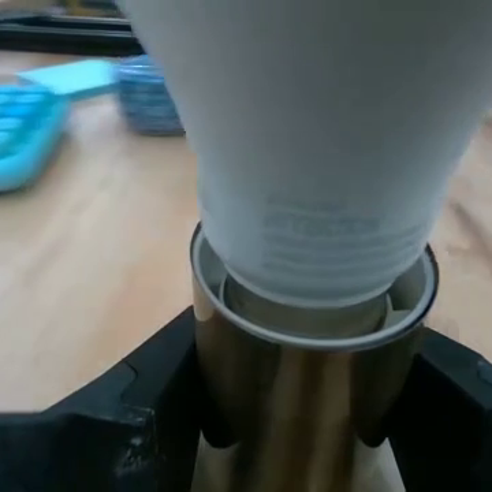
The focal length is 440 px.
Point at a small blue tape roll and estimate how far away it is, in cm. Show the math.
Position in the image: (149, 111)
Endpoints: (129, 60), (158, 135)
Apparent span = √((158 − 129)² + (135 − 60)²) = 80 px
Actual span ≈ 5.1 cm
Depth = focal length × actual span / apparent span = 440 × 5.1 / 80 = 28.1 cm
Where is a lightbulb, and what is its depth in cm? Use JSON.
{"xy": [335, 93], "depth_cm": 4.6}
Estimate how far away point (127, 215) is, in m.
0.219
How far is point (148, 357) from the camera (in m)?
0.074
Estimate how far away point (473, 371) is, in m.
0.070
